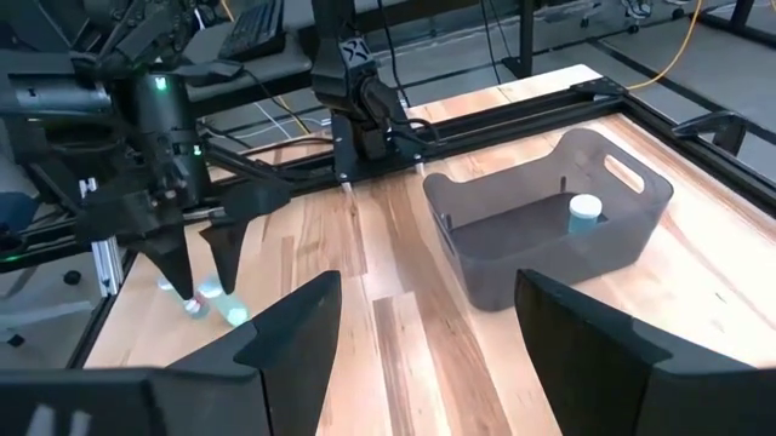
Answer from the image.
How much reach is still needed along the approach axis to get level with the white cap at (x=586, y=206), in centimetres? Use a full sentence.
Along the tool axis, the white cap at (x=586, y=206) sits beyond the tool tip by 23.8 centimetres.
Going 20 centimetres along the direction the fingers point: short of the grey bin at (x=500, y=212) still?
Yep
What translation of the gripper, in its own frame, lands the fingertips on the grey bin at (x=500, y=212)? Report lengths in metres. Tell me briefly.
Go 0.108 metres right, 0.099 metres down and 0.335 metres forward.
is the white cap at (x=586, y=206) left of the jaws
Nope
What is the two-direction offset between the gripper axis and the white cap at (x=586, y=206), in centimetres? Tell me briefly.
It's 15.9 centimetres right and 5.9 centimetres down.
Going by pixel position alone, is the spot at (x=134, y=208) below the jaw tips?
Nope.
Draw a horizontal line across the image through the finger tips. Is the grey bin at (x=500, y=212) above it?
Yep.
